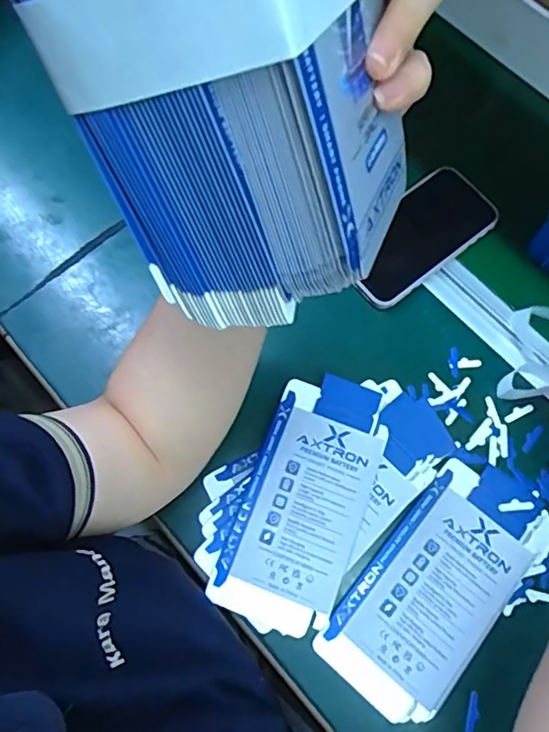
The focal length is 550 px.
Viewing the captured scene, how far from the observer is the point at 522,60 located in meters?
0.32

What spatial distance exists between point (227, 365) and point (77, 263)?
207mm

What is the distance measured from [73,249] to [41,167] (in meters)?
0.09

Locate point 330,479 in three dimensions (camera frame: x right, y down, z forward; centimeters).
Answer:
(4.3, 8.6, 42.0)

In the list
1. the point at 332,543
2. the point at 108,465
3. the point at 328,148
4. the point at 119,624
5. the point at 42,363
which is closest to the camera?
the point at 328,148

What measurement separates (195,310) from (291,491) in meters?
0.23

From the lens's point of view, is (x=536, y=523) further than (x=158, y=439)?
Yes

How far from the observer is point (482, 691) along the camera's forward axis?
15.26 inches

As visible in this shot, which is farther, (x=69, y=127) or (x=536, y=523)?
(x=69, y=127)

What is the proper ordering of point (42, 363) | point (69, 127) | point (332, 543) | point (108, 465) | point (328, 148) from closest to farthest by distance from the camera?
1. point (328, 148)
2. point (108, 465)
3. point (332, 543)
4. point (42, 363)
5. point (69, 127)

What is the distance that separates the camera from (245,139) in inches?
6.55

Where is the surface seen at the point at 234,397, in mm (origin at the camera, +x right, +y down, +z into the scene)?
(-27, 21, 369)

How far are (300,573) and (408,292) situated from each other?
24.7cm

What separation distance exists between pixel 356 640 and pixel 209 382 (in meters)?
0.21

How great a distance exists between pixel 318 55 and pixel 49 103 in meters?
0.46

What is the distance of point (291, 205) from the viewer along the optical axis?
0.592 ft

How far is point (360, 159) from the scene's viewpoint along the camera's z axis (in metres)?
0.19

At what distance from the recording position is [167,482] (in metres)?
0.38

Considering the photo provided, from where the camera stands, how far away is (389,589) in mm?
400

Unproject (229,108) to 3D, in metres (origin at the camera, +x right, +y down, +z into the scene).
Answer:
(-0.013, -0.074, 0.159)

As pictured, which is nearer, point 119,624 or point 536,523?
point 119,624

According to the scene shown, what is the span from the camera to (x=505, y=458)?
438 millimetres

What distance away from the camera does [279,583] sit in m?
0.40
